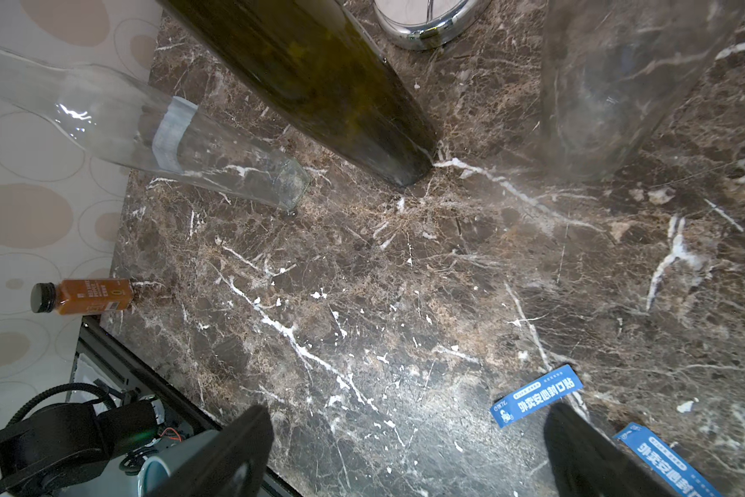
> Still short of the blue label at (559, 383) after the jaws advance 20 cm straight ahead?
no
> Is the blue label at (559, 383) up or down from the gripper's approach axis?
down
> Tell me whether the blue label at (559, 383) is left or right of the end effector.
right
